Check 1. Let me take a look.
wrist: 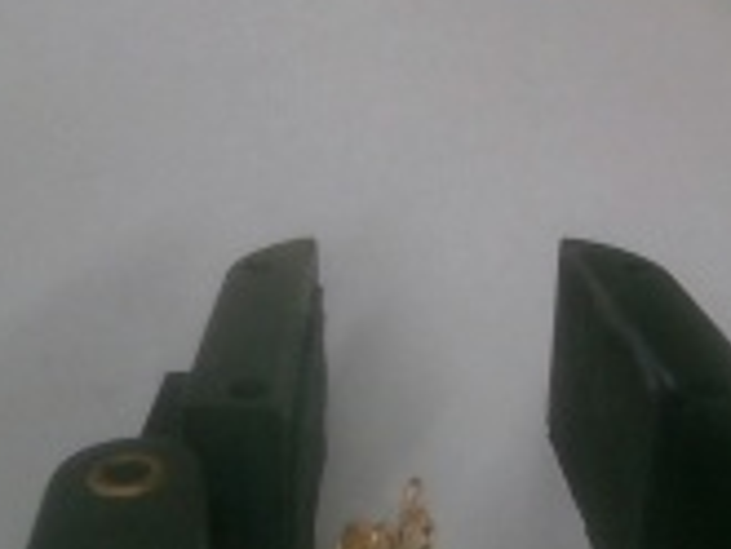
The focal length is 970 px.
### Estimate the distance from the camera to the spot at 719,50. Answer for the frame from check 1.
The camera is 180 mm from the spot at 719,50.

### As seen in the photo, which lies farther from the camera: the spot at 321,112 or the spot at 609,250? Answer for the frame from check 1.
Looks like the spot at 321,112.

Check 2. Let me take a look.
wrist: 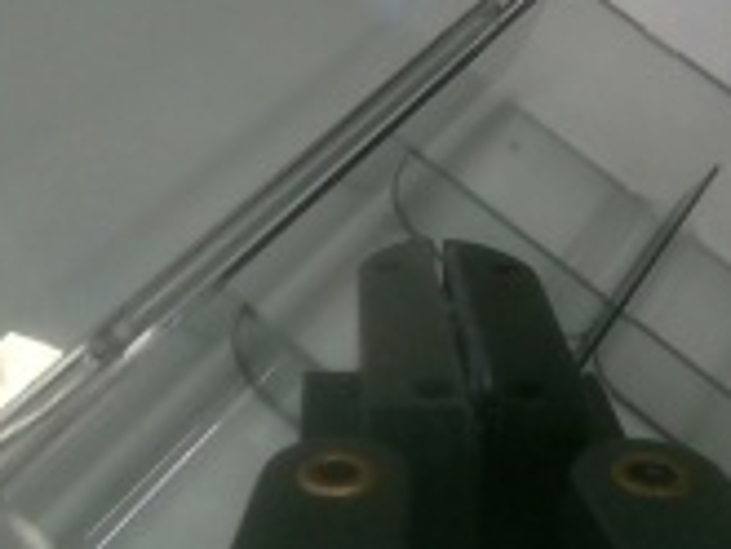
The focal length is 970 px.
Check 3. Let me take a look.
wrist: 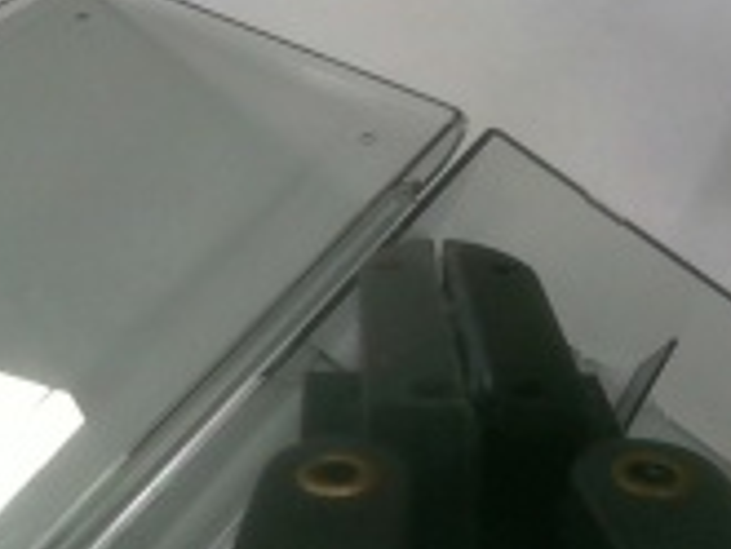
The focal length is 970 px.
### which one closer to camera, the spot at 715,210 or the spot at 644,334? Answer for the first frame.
Going with the spot at 644,334.

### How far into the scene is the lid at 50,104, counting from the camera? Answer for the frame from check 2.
About 229 mm from the camera.

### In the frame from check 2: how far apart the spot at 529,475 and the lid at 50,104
Around 184 mm, point to point.

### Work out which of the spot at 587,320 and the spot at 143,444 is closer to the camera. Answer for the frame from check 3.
Pretty sure it's the spot at 143,444.

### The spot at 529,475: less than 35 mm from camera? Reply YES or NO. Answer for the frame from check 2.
NO.

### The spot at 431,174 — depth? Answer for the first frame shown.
That's 155 mm.

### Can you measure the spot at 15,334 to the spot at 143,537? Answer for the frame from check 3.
About 52 mm apart.

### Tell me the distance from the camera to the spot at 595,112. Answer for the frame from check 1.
The camera is 167 mm from the spot at 595,112.

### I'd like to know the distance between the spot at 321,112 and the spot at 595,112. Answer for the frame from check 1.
roughly 48 mm

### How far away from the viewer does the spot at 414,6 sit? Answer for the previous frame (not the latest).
284 mm, roughly.

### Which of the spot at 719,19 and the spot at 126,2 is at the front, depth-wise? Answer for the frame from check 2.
The spot at 126,2 is the nearer one.

